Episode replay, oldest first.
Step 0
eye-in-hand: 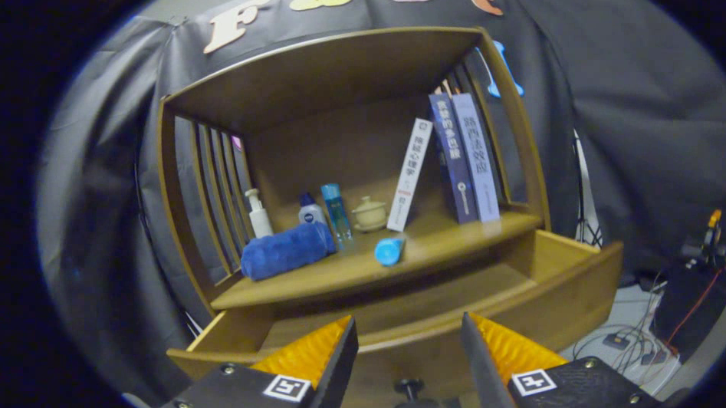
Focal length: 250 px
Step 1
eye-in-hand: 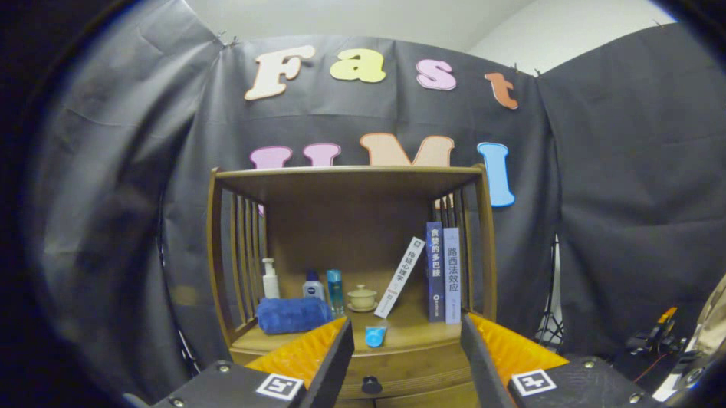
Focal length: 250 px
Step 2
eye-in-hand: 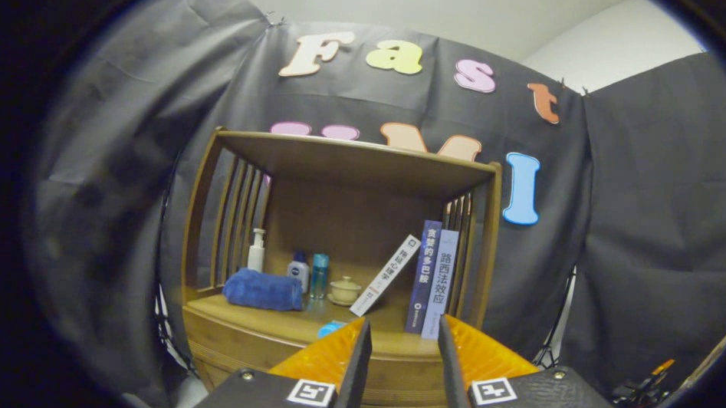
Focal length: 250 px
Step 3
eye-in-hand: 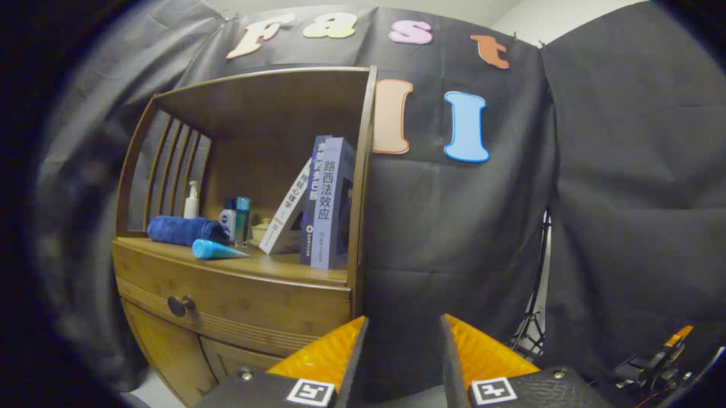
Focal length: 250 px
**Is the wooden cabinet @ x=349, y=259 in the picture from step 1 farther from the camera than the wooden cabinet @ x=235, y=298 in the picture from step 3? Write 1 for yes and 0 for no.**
1

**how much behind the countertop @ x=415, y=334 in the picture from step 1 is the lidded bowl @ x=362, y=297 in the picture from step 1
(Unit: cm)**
19.3 centimetres.

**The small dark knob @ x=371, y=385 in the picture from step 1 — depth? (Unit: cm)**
33.8 centimetres.

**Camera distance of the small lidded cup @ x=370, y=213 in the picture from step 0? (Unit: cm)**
55.6 centimetres.

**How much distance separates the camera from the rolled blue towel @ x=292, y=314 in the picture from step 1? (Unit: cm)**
49.6 centimetres.

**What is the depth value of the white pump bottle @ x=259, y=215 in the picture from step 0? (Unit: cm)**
55.8 centimetres.

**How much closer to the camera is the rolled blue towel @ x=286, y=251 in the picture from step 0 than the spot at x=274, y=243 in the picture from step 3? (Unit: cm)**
13.7 centimetres.

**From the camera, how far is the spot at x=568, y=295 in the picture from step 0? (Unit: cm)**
17.1 centimetres.

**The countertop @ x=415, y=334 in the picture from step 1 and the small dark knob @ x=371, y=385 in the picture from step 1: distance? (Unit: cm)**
16.5 centimetres.

